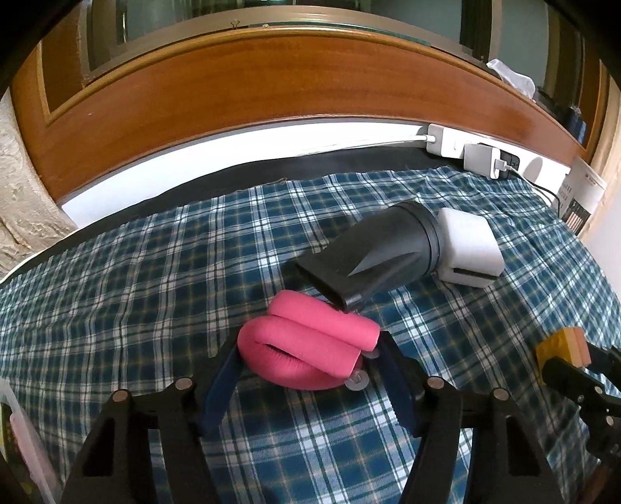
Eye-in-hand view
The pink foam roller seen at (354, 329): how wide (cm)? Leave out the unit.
1.2
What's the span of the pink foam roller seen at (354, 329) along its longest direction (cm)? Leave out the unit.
5.0
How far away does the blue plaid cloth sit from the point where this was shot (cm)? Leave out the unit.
13.6
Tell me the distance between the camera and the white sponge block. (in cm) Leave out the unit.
13.4
